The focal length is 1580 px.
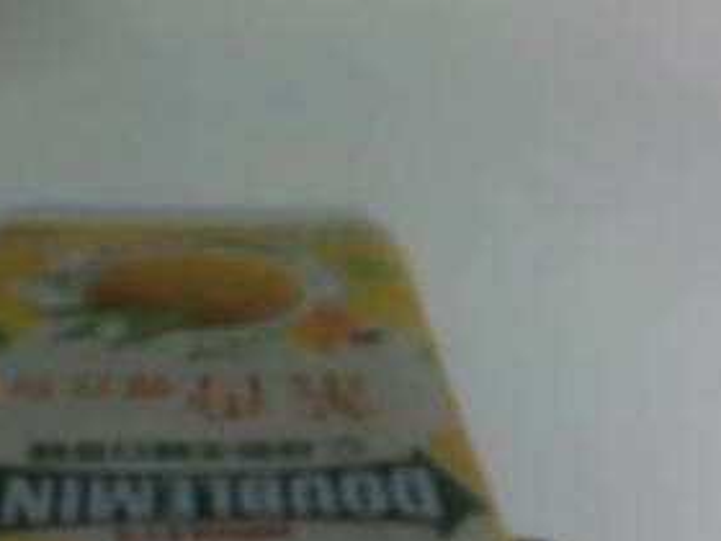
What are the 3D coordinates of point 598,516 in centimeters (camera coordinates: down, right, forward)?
(4.5, 4.3, 28.8)

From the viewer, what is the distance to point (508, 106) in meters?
0.27

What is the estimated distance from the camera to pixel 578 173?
0.27 meters

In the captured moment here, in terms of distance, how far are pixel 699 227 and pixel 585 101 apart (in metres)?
0.03

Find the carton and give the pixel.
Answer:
(191, 521)

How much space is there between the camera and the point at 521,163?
10.67 inches

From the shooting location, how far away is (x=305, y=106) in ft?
0.88

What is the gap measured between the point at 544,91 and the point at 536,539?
0.268 ft

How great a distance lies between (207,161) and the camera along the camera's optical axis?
27.0 centimetres

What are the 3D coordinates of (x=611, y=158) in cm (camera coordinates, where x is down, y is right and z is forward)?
(-1.9, 4.2, 27.1)

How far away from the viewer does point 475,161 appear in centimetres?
27.1

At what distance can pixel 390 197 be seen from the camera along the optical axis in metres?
0.27

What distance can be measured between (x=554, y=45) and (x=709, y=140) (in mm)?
31

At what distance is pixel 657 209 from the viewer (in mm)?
273

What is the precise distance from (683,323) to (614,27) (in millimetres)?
53
